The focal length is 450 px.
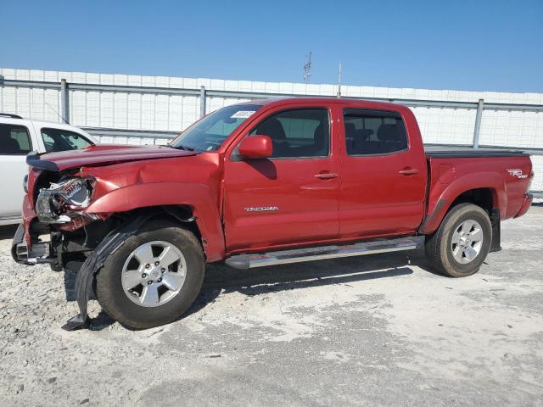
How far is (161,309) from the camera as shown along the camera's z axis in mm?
3689

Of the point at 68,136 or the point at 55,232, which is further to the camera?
the point at 68,136

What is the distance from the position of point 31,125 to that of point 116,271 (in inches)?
158

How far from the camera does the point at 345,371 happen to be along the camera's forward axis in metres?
3.12

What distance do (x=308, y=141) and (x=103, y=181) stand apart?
2.00 meters

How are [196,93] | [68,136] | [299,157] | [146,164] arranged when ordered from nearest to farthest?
1. [146,164]
2. [299,157]
3. [68,136]
4. [196,93]

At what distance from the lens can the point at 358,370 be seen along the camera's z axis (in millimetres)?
3148

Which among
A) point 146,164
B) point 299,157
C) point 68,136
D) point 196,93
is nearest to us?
point 146,164

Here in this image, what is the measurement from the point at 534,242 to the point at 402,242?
3.84 m

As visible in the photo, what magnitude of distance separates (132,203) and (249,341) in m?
1.40

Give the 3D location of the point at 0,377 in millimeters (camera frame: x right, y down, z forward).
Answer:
(-1733, 1115, 2906)

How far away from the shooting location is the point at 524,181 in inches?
224

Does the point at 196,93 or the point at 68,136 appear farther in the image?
the point at 196,93

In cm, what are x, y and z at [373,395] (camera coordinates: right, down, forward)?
(64, 120, 284)

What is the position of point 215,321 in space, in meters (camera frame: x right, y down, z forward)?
(-0.48, 1.02, 3.90)

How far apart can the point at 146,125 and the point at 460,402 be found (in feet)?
30.1

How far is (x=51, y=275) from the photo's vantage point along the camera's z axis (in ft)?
16.1

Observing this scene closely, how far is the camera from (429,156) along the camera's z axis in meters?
5.05

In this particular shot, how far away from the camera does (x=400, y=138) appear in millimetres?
4977

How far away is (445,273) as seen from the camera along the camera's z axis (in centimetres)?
536

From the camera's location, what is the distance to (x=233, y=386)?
2912 millimetres

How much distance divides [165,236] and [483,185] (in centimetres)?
371

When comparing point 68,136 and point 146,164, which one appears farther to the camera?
point 68,136
